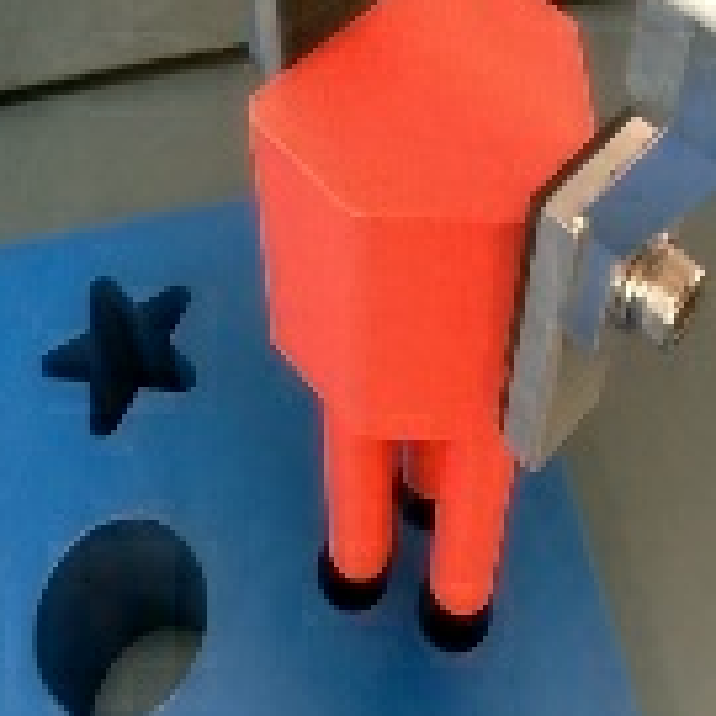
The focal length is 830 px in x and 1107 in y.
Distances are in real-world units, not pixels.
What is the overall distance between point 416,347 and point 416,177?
0.023 meters

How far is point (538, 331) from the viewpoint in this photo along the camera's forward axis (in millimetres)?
129

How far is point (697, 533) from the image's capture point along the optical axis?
27.0 centimetres

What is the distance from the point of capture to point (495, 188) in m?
0.129

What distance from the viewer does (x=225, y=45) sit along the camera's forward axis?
15.29 inches

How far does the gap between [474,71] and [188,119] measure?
257 mm

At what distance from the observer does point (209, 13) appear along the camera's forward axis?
0.385m

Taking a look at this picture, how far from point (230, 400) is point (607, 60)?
0.794 ft

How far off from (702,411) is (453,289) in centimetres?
19.4

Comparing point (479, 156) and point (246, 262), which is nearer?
point (479, 156)

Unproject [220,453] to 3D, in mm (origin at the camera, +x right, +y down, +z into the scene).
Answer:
(-38, 20, 229)

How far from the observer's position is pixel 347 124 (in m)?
0.129

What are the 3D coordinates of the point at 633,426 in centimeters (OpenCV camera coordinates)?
(9.8, 1.8, 29.2)

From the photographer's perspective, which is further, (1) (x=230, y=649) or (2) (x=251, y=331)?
(2) (x=251, y=331)

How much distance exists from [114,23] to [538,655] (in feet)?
0.950

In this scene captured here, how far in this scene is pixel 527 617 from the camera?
0.665 feet

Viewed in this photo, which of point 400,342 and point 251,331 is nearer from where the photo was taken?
point 400,342

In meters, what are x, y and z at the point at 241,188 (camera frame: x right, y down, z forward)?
(-0.048, -0.052, 0.354)

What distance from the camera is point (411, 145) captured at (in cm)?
13.1

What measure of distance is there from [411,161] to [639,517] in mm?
179

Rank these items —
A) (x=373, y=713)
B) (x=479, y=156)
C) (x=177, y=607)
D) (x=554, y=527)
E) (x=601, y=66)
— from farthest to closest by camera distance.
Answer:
(x=601, y=66), (x=177, y=607), (x=554, y=527), (x=373, y=713), (x=479, y=156)

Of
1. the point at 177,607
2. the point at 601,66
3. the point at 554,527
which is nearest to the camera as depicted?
the point at 554,527

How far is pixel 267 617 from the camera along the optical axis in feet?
0.673
